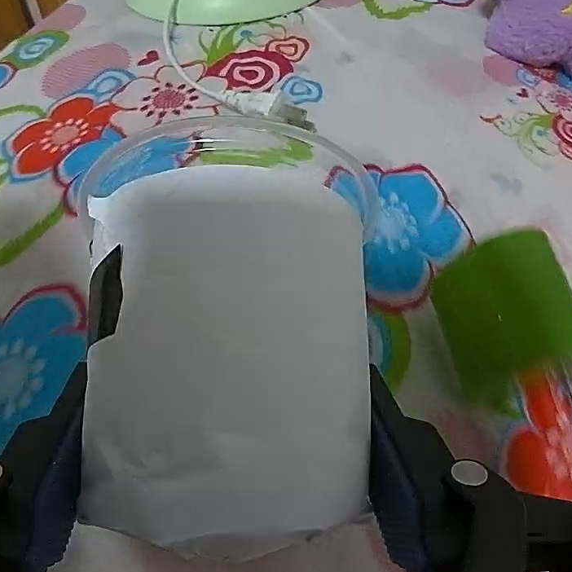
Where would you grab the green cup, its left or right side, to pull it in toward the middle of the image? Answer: left
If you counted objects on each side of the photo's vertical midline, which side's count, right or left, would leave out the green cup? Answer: left
